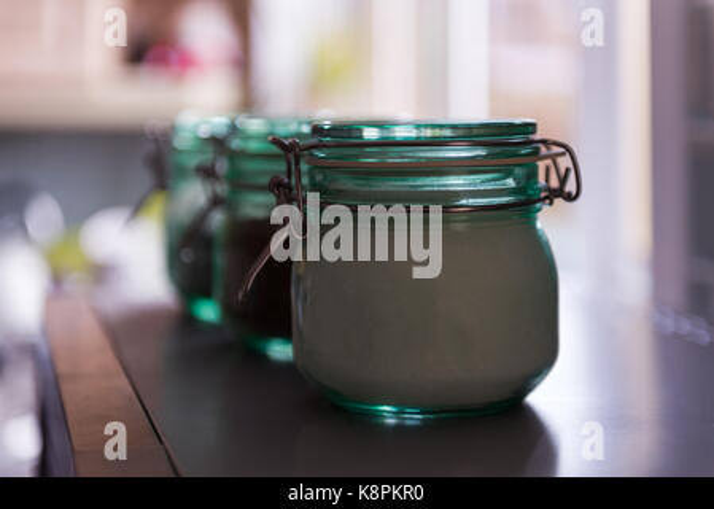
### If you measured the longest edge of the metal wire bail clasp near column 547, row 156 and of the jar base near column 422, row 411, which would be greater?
The metal wire bail clasp.

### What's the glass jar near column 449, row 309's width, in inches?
~3.9 in.

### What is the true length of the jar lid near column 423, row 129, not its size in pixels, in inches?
~3.4 in.

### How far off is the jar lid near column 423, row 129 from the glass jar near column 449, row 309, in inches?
~2.7 in.

